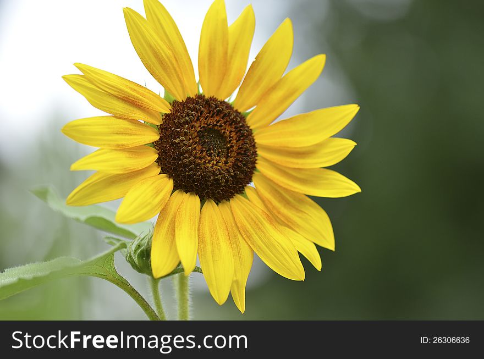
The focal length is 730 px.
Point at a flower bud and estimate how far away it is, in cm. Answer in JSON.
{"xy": [140, 253], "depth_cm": 26.5}
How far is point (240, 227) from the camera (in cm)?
28.5
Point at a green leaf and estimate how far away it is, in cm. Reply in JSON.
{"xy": [91, 214], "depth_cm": 31.2}
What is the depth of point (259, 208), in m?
0.295
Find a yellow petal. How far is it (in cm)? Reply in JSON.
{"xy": [238, 255], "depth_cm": 27.6}
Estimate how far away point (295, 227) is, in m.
0.295
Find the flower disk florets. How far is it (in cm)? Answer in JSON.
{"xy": [207, 148], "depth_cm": 30.7}
